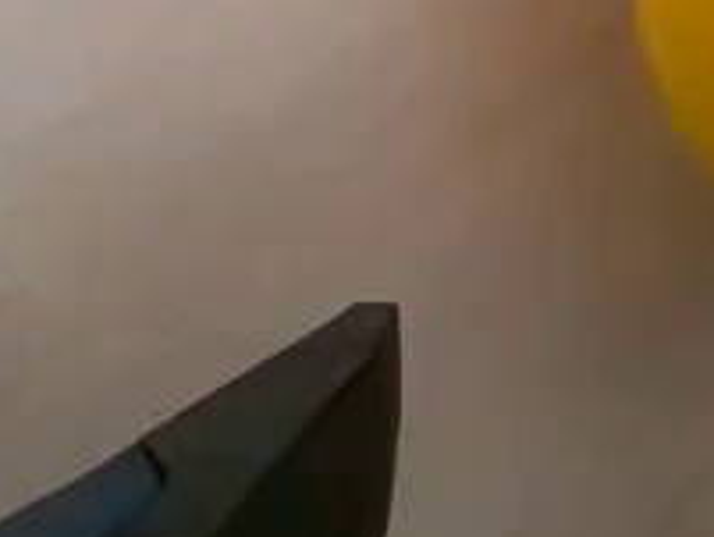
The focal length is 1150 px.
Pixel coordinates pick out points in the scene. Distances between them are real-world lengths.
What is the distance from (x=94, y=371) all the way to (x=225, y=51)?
0.04 metres

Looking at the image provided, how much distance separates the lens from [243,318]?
0.13 meters

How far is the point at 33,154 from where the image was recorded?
124mm

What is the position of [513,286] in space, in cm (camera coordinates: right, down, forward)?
(1.9, 0.2, 13.4)

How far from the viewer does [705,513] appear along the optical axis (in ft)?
0.46

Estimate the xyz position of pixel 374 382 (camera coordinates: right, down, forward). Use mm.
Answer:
(2, 9, 97)

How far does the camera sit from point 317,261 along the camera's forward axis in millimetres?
130

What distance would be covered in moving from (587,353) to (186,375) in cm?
4.6

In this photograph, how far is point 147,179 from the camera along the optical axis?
126 millimetres

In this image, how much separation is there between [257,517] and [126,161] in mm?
62

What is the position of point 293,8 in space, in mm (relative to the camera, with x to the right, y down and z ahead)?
(-7, -29, 127)

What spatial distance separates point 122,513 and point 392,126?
70 millimetres

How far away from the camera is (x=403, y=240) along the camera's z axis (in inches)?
5.18

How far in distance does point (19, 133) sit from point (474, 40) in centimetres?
5.0

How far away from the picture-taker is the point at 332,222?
0.13 meters

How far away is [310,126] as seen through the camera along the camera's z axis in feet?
0.42

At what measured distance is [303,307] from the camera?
0.13 m
